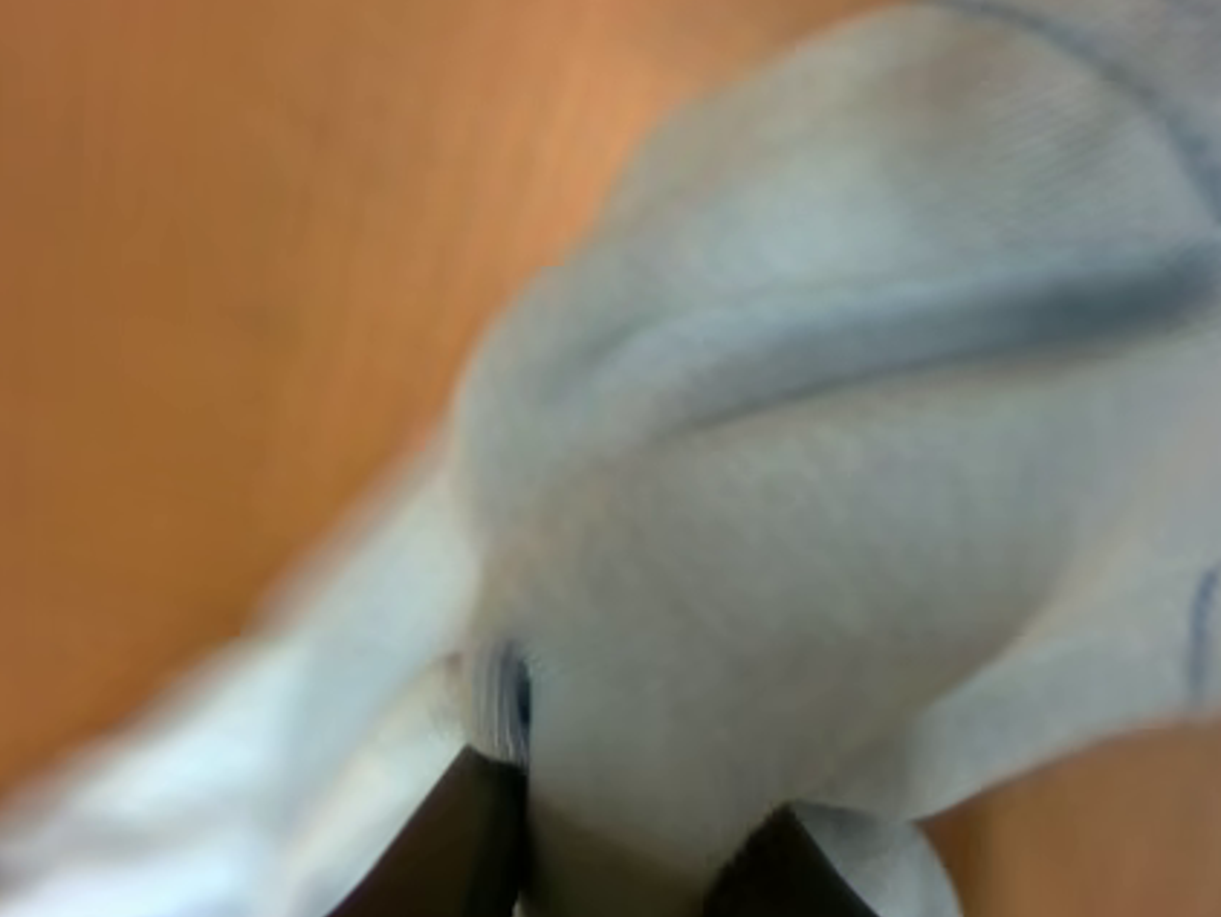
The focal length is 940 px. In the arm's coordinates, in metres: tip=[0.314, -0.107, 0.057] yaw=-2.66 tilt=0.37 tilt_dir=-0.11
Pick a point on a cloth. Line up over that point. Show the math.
Cloth: pixel (979, 363)
Spot straight below the gripper: (600, 757)
Error right in the image ≈ 0.036 m
Error up in the image ≈ 0.034 m
Image right, in the arm's axes = (cos(yaw), sin(yaw)) = (cos(-2.66), sin(-2.66)) = (-0.886, -0.463)
Image up, in the arm's axes = (-sin(yaw), cos(yaw)) = (0.463, -0.886)
Move = error right × image right + error up × image up = 0.036 × (-0.886, -0.463) + 0.034 × (0.463, -0.886) = (-0.016, -0.047) m
New position = tip + move = (0.314, -0.107) + (-0.016, -0.047) = (0.298, -0.154) m
Length of the move = √((-0.016)² + (-0.047)²) = 0.050 m
Lined up already (within 0.02 m)? 0.050 ≥ 0.02, so no
